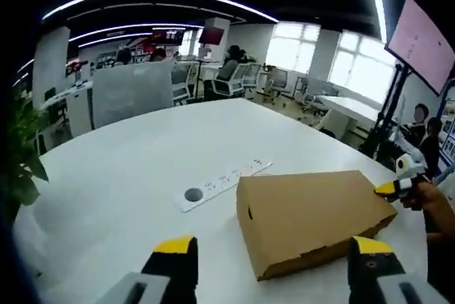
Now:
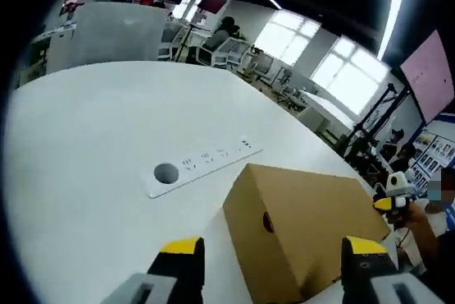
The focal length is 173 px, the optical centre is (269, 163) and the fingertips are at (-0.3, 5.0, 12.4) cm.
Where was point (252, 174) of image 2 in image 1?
[244, 185]
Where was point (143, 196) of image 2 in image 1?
[177, 212]
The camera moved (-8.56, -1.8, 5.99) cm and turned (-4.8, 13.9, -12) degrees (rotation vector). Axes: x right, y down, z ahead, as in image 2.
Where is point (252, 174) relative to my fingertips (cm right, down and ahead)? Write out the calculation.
Match in image 1: (244, 185)
Lens distortion: small
With the camera's turn undone = (244, 185) rotated by (4.8, -13.9, 12) degrees = (196, 161)
Parallax in x = 196 - 252 = -56 px
Pixels from centre = 196 - 269 = -73 px
Depth = (focal length × move right - pixels from centre × move ahead) / parallax = (173 × (-8.56) - (-73) × 5.99) / (-56) = (-1480.88 - (-437.27)) / (-56) = -1043.61 / (-56) = 18.6 cm
Right of the camera = (x - centre x) × depth / focal length = (252 - 269) × 18.6 / 173 = -1.8 cm
Down from the camera = (y - centre y) × depth / focal length = (174 - 163) × 18.6 / 173 = 1.2 cm
Offset = (right, down, depth) - fingertips = (-1.8, 1.2, 18.6) - (-0.3, 5.0, 12.4) = (-1.5, -3.8, 6.2) cm
Is that point where the fingertips would close? no
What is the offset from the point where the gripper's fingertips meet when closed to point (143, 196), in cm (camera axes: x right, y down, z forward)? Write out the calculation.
Match in image 1: (177, 212)
Lens distortion: too large to triangulate
Depth by eye ≈ 17.5 cm
Right of the camera ≈ -16.0 cm
Down from the camera ≈ 4.2 cm
Offset = (right, down, depth) - fingertips = (-16.0, 4.2, 17.5) - (-0.3, 5.0, 12.4) = (-15.7, -0.8, 5.1) cm
Is that point where the fingertips would close? no
